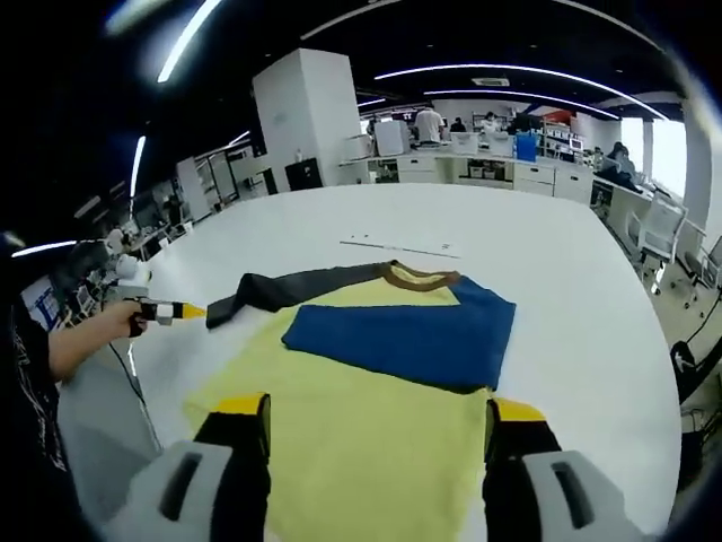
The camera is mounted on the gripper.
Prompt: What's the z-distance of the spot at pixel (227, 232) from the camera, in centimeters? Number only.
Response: 95.7

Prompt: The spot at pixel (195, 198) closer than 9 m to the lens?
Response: Yes.

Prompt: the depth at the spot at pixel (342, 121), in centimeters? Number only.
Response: 255.1

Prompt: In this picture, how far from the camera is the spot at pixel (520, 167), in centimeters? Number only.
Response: 159.2

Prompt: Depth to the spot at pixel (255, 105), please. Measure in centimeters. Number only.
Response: 231.7

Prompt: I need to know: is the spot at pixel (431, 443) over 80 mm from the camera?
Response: Yes.

